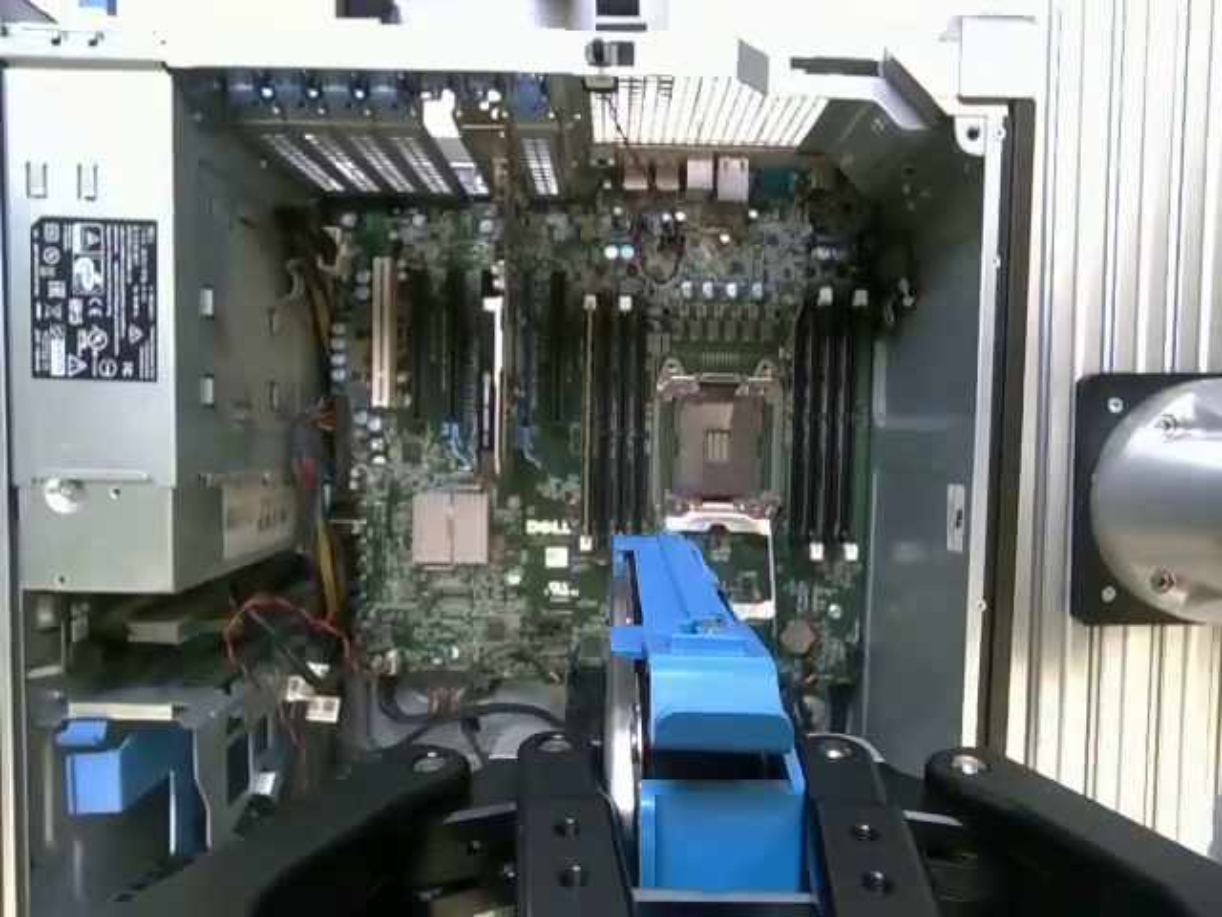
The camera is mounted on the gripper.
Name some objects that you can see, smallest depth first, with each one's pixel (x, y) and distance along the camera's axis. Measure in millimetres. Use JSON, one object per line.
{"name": "silver metal cylinder", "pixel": [1156, 488], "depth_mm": 431}
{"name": "black RAM module", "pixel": [640, 329], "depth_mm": 441}
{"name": "green motherboard", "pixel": [522, 388], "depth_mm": 443}
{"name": "black RAM module", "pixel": [606, 396], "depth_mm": 444}
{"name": "black RAM module", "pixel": [821, 331], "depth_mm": 444}
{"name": "CPU socket", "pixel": [716, 436], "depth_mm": 448}
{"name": "black RAM module", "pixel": [800, 482], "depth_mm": 450}

